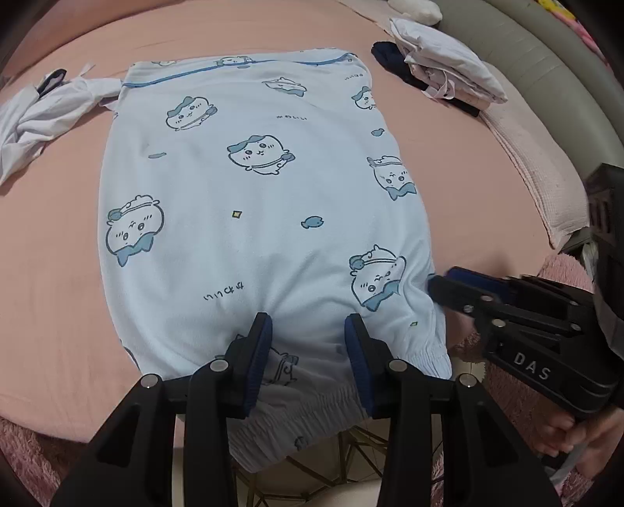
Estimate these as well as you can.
Input: the point at [182, 252] or the point at [406, 450] nearer to camera
Output: the point at [406, 450]
Input: Please compare the point at [181, 183] and the point at [140, 362] and say which is nearer to the camera.
Output: the point at [140, 362]
Input: What's the length of the vector from the point at [149, 139] to the point at [385, 329]? I need it in m.
Output: 0.201 meters
Input: Distance of the point at [385, 329] from the lens? I need it in m.
Output: 0.125 meters
Input: I'm wondering how far the point at [390, 227] is from the point at [406, 450]. I need it in m.
Output: 0.125 meters
